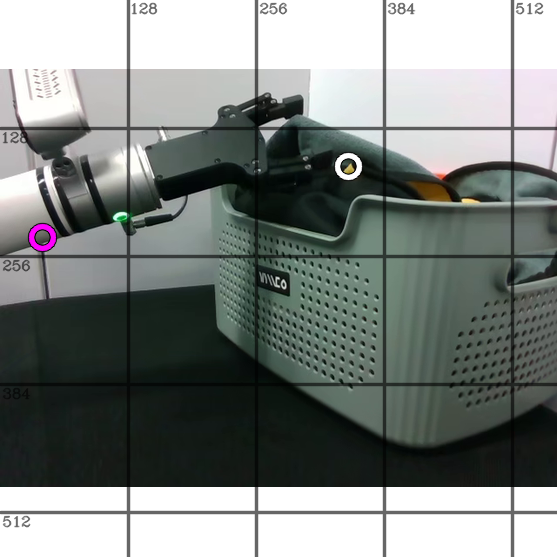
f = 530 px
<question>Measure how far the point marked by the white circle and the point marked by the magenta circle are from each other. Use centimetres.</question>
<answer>25.5 cm</answer>
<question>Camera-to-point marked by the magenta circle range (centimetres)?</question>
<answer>38.9 cm</answer>
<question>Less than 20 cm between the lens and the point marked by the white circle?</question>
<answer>no</answer>
